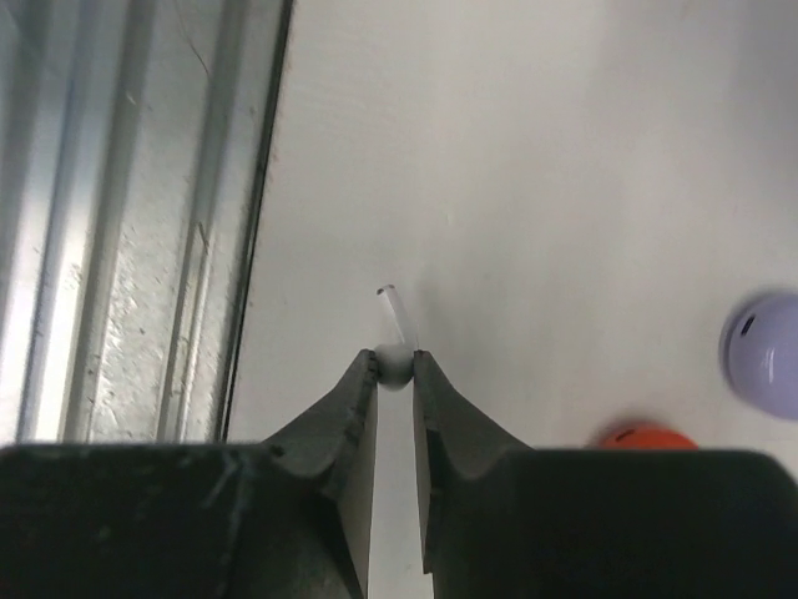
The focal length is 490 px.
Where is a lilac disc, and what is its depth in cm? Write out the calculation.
Location: (763, 336)
Opposite edges: (761, 298), (761, 408)
Apparent span = 408 - 298 = 110 px
Real span ≈ 4.2 cm
Depth = focal length · real span / apparent span = 490 · 4.2 / 110 = 18.7 cm
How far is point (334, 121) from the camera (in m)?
0.17
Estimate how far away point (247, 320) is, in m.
0.17
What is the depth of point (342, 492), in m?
0.06
